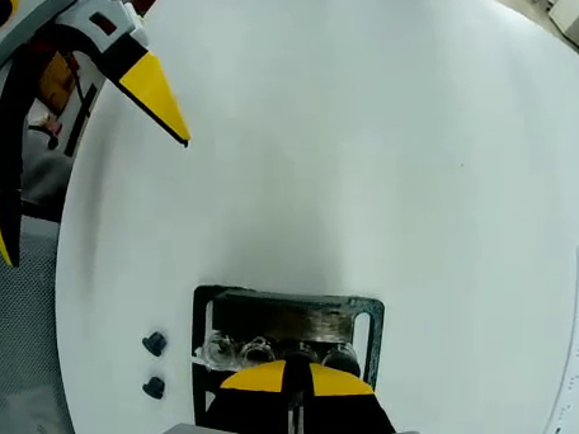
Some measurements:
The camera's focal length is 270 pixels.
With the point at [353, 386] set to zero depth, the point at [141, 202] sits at 13.2 cm.
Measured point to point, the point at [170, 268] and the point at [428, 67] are 31.0 cm apart.
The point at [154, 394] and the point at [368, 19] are 43.2 cm apart.
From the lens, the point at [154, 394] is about 16.4 cm away.
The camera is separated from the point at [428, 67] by 22.3 cm.
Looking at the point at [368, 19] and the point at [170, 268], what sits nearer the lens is the point at [170, 268].
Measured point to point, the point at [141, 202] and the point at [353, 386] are 21.5 cm apart.
